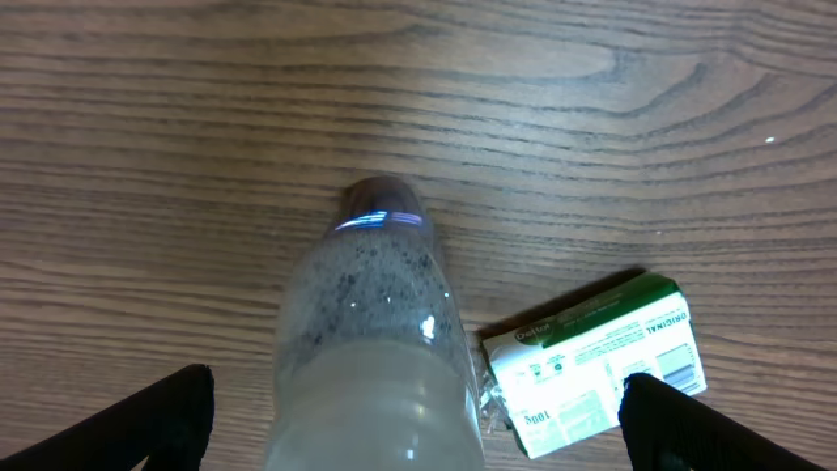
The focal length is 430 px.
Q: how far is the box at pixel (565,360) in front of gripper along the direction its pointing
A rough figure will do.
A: 7 cm
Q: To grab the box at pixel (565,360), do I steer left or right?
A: Right
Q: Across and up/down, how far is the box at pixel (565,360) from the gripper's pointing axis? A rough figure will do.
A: 6 cm to the right, 5 cm down
